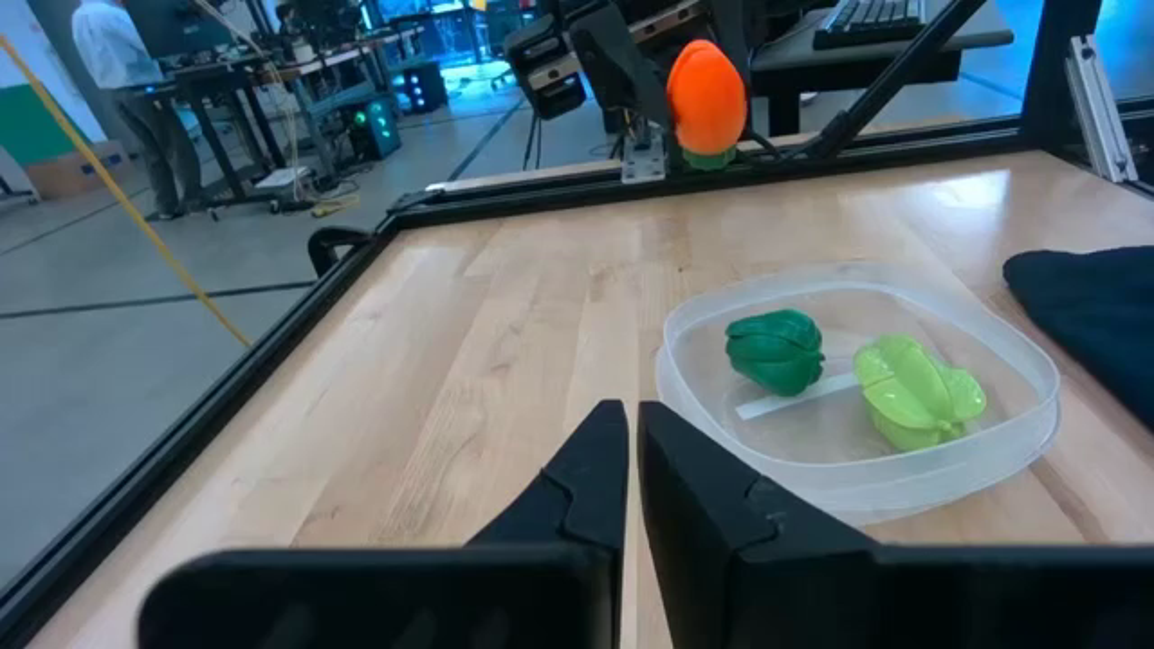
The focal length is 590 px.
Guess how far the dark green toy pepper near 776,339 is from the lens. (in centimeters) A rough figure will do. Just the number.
33

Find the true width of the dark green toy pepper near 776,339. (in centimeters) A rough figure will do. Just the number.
5

